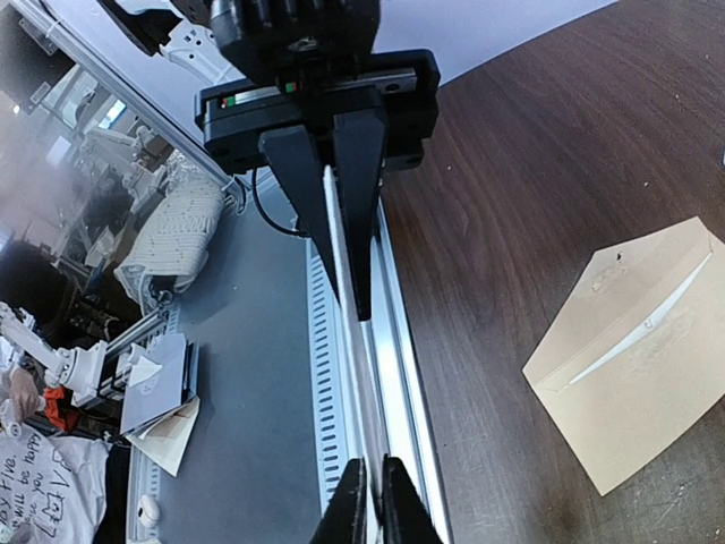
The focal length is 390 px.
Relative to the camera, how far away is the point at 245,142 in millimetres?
139

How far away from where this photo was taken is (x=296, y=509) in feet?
1.133

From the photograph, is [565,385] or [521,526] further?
[565,385]

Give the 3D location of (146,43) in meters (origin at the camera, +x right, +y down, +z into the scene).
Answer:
(-0.255, -0.260, 0.339)

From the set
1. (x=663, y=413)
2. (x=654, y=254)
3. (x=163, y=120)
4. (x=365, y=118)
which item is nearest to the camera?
(x=365, y=118)

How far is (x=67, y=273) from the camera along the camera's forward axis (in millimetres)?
2320

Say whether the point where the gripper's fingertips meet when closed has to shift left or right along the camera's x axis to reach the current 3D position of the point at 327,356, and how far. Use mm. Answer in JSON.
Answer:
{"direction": "left", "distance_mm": 47}

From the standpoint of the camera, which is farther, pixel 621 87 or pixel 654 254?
pixel 621 87

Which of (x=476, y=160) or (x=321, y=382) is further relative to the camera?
(x=476, y=160)

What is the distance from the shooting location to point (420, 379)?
0.355 metres

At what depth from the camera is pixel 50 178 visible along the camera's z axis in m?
2.821

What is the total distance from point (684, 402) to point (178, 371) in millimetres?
629

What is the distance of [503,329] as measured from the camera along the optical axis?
1.091 ft

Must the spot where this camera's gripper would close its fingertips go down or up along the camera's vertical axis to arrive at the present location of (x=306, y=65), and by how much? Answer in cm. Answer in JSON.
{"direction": "up", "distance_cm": 13.2}

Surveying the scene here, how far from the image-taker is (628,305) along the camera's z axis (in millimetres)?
271

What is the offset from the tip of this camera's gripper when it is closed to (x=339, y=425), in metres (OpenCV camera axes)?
(-0.031, 0.106, 0.282)

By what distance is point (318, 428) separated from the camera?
0.384 meters

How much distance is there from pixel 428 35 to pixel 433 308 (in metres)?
0.458

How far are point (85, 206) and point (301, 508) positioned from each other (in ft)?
12.448

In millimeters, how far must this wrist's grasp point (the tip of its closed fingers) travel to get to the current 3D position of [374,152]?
106

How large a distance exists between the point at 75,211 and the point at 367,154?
12.669 ft

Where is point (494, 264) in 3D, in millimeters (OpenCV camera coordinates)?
(127, -5, 372)

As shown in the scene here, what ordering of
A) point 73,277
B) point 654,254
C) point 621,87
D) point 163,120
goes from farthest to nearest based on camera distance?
point 73,277 → point 163,120 → point 621,87 → point 654,254

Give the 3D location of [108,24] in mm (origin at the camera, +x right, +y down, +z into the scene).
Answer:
(-436, -411, 451)

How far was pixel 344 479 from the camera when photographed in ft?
0.257

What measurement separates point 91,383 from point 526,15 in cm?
118.0

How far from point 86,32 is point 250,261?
0.516 metres
